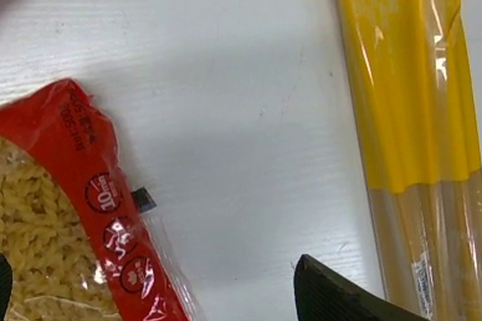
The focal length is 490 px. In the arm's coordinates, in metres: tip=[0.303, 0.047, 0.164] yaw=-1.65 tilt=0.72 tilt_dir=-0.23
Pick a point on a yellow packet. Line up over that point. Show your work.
Yellow packet: at (418, 141)
Where the gripper would land: (129, 199)
Error right in the picture ≈ 0.173 m
Error up in the picture ≈ 0.033 m
Picture right, in the arm's axes = (cos(yaw), sin(yaw)) = (cos(-1.65), sin(-1.65)) = (-0.079, -0.997)
Picture up, in the arm's axes = (-sin(yaw), cos(yaw)) = (0.997, -0.079)
Move = error right × picture right + error up × picture up = 0.173 × (-0.079, -0.997) + 0.033 × (0.997, -0.079) = (0.019, -0.175) m
New position = tip + move = (0.303, 0.047) + (0.019, -0.175) = (0.322, -0.128) m
Distance to move = √(0.019² + (-0.175)²) = 0.176 m
Already lined up (within 0.02 m)? 0.176 ≥ 0.02, so no
